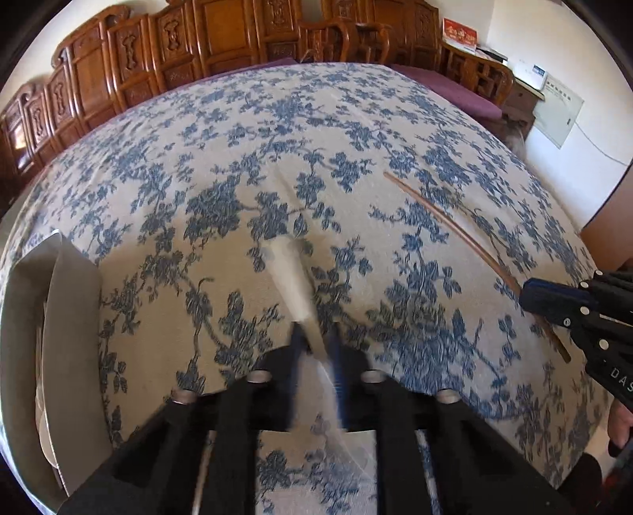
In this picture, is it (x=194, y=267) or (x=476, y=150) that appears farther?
(x=476, y=150)

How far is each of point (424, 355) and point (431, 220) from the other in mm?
106

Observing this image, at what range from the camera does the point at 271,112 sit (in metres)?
0.27

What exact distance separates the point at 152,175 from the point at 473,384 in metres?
0.33

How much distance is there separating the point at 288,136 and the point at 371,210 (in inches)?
5.16

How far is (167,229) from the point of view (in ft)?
0.55

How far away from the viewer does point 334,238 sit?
16.3cm

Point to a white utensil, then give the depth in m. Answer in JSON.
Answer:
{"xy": [292, 277], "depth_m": 0.144}

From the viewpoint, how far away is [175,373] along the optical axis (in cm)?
11.6

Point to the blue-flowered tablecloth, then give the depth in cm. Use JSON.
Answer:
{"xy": [237, 158], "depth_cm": 21.1}

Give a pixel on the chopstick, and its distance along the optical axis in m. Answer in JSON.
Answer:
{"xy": [454, 229], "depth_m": 0.170}

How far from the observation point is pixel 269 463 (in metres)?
0.09

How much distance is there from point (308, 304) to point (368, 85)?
0.42 metres

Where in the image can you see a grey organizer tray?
[59, 317]

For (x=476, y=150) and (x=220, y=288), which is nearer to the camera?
(x=220, y=288)

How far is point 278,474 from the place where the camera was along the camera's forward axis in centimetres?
9.1

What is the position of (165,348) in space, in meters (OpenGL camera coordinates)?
(-0.092, -0.048, -0.123)

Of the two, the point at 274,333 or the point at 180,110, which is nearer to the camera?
the point at 274,333

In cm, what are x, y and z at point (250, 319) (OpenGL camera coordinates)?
(-3.8, -2.8, -13.4)

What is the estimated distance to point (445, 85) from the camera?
0.70m

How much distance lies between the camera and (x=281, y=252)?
0.15m
